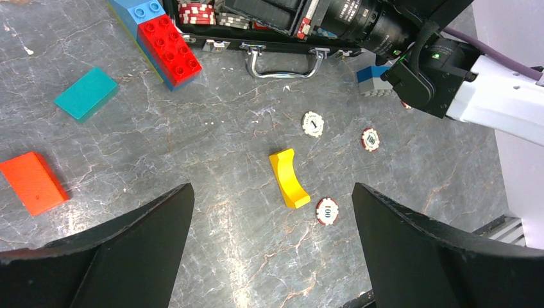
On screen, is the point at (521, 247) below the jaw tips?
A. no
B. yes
B
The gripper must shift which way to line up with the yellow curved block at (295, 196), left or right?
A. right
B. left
A
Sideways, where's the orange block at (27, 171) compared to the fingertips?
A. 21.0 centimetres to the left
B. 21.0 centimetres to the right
A
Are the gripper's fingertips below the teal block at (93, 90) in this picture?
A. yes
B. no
A
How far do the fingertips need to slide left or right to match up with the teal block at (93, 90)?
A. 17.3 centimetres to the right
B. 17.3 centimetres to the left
B
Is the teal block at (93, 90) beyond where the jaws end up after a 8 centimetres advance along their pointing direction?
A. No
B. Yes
B
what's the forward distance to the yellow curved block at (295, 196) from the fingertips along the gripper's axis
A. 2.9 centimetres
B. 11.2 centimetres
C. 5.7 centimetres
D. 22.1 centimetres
B
